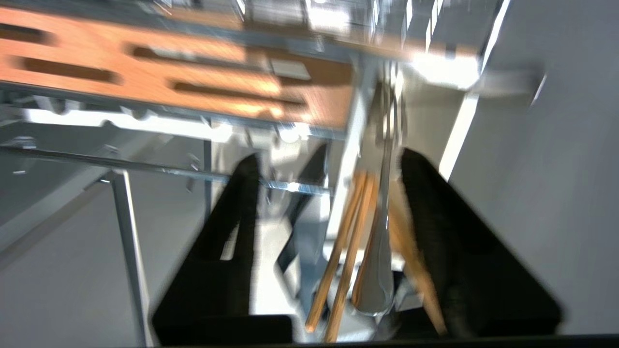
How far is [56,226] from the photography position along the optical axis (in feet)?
1.02

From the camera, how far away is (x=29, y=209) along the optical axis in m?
0.28
